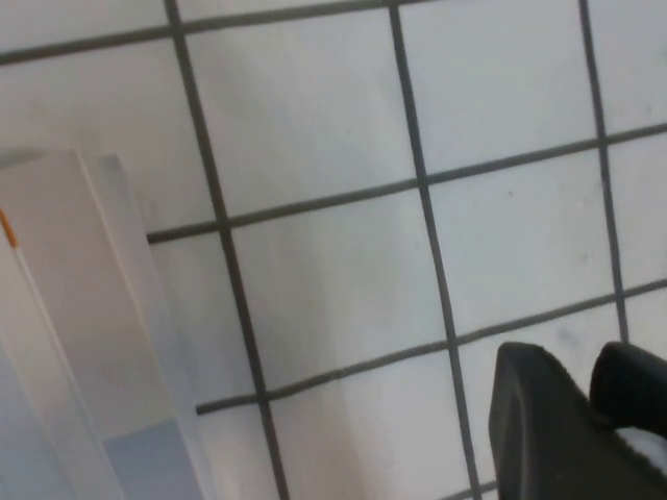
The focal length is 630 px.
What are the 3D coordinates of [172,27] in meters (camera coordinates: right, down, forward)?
(-0.032, -0.048, 0.131)

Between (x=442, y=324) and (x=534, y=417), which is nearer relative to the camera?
(x=534, y=417)

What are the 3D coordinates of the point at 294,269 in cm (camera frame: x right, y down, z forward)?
(-0.7, 0.2, 14.2)

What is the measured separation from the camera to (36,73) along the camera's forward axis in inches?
4.94

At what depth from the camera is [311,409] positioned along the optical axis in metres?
0.147

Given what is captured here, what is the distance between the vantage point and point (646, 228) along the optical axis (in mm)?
163

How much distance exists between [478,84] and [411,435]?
85 millimetres

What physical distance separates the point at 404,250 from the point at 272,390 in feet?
0.146

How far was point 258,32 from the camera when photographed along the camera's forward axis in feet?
0.444

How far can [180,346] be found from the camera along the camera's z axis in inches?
5.31

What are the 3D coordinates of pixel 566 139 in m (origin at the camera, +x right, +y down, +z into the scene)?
(0.058, -0.029, 0.155)

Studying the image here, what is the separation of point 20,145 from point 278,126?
5.2 centimetres

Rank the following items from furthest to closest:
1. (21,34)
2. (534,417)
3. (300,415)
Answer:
1. (300,415)
2. (21,34)
3. (534,417)

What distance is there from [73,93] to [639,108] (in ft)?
0.434

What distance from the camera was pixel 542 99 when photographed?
6.00 inches

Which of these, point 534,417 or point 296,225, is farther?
point 296,225

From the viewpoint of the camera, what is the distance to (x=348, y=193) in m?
0.142

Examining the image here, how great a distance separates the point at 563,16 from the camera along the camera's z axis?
0.496ft

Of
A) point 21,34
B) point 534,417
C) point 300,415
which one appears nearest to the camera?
point 534,417

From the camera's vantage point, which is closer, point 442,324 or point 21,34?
point 21,34

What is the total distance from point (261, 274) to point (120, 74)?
0.050 m

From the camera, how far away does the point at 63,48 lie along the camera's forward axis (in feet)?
0.414

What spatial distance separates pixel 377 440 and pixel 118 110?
3.73 inches
